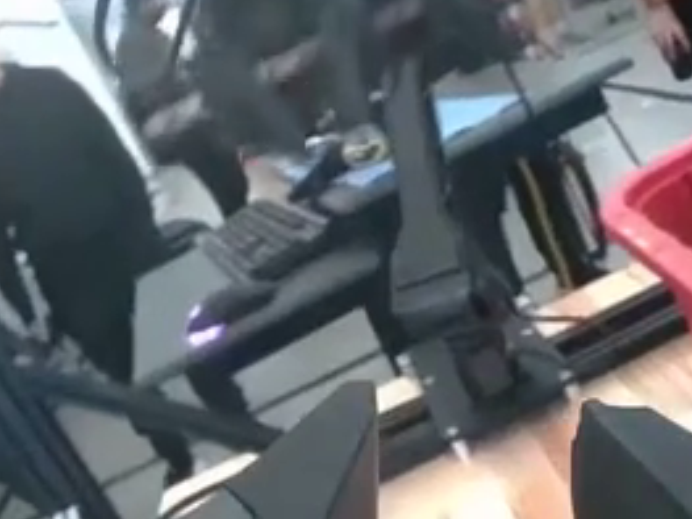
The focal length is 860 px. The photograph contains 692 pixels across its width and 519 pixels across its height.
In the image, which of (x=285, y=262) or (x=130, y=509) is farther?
(x=285, y=262)

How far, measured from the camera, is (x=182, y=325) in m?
1.189

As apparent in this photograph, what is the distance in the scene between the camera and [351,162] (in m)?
1.251

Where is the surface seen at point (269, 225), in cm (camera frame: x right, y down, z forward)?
(-12.0, -5.5, 138.2)

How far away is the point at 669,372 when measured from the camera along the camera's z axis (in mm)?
690

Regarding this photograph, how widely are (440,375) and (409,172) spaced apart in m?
0.196

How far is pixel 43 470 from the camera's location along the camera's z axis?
0.705m

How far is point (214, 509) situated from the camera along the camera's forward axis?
7.1 cm

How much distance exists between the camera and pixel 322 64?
0.483 m

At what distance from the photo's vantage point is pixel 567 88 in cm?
113.9

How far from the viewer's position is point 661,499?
0.074m

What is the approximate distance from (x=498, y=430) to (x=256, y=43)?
1.354 ft

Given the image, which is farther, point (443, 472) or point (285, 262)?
point (285, 262)

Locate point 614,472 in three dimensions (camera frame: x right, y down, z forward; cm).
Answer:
(2.8, 2.2, 8.6)

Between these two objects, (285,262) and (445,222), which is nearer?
(445,222)

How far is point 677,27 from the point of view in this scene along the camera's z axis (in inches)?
98.90

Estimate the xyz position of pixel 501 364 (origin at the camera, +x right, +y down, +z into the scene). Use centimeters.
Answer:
(13.6, 9.2, 73.6)

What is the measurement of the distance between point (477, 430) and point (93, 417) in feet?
1.066

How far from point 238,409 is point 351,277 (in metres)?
0.226

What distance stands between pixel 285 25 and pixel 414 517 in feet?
1.310

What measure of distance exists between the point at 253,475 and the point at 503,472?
62.8 centimetres
